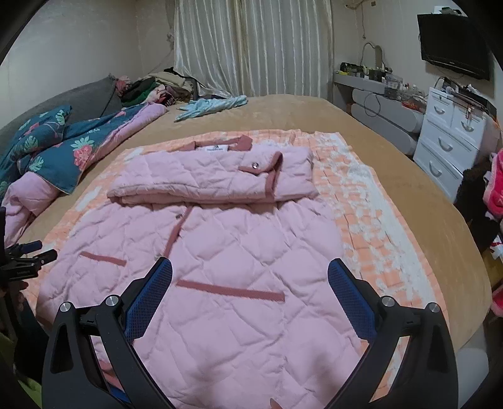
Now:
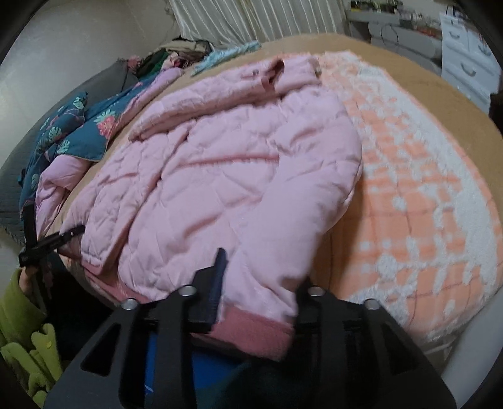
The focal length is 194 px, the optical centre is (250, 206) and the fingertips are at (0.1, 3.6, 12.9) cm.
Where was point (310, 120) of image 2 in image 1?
[315, 262]
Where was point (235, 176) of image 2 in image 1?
[247, 316]
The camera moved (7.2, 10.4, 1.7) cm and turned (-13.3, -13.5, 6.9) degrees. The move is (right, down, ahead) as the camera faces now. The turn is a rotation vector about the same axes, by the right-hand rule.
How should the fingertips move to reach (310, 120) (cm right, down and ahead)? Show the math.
Same point in image 1: (315, 262)
Lens distortion: too large to triangulate
Estimated depth ≈ 19.5 cm
Right of the camera ≈ 6.8 cm
Down from the camera ≈ -9.7 cm
Offset = (right, down, depth) - fingertips = (6.8, -9.7, 19.5) - (0.1, 3.6, 12.9) = (6.7, -13.3, 6.6) cm
Would the fingertips close on that exact spot? no
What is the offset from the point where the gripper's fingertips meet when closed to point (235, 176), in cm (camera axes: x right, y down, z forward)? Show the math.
Same point in image 1: (247, 316)
Lens distortion: too large to triangulate
Estimated depth ≈ 19.6 cm
Right of the camera = (x - centre x) · depth / focal length = (235 - 250) · 19.6 / 194 = -1.5 cm
Down from the camera = (y - centre y) · depth / focal length = (176 - 206) · 19.6 / 194 = -3.0 cm
Offset = (right, down, depth) - fingertips = (-1.5, -3.0, 19.6) - (0.1, 3.6, 12.9) = (-1.6, -6.6, 6.7) cm
Would the fingertips close on that exact spot? no
